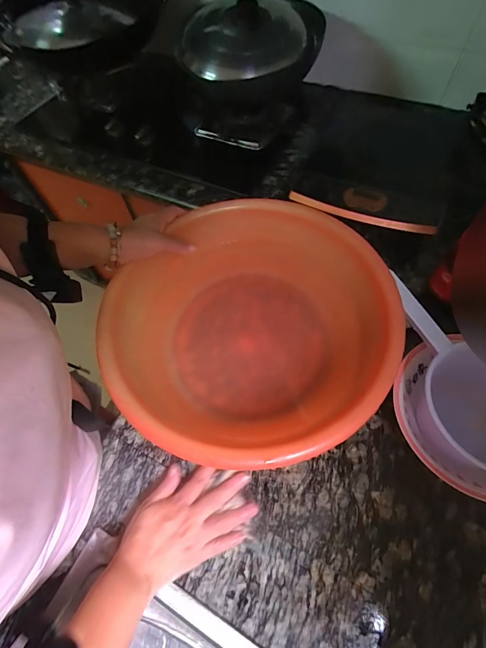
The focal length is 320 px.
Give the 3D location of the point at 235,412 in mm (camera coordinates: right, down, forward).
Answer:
(-11, 126, 453)

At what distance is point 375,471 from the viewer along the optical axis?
42.6cm

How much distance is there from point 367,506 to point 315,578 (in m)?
0.104

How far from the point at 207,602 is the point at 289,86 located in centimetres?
91.3

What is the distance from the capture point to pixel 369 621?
35.4cm

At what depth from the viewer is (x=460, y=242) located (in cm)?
55.2

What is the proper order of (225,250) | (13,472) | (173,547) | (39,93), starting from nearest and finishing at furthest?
(13,472) → (173,547) → (225,250) → (39,93)

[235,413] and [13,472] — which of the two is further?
[235,413]

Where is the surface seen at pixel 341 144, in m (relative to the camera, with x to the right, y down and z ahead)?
(0.250, -0.454, 0.812)

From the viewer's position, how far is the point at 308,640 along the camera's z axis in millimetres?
349

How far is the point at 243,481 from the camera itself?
41.0cm

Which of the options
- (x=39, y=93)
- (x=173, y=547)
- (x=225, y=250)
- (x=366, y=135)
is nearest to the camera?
(x=173, y=547)

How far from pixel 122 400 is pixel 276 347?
0.756 feet

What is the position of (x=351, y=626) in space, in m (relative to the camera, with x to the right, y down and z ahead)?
(0.119, 0.333, 0.352)

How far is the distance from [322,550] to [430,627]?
0.425 feet

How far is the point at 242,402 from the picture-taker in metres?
0.460

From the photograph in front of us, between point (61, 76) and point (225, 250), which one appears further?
point (61, 76)

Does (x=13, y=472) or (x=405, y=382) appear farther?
(x=405, y=382)

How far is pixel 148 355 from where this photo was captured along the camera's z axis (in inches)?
19.02

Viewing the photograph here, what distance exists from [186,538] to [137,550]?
0.055m

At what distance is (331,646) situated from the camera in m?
0.346

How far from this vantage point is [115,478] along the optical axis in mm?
441

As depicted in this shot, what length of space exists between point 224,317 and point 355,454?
0.902 ft
